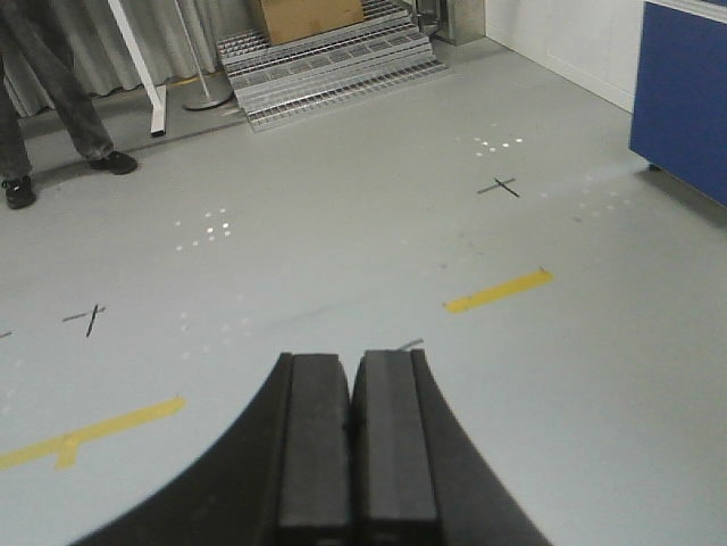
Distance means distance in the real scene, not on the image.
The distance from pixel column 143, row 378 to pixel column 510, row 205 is 1.1 m.
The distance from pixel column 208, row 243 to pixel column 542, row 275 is 1.0 m.
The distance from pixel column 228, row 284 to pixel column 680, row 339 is 1.2 m.
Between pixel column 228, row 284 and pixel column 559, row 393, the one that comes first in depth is pixel column 559, row 393.
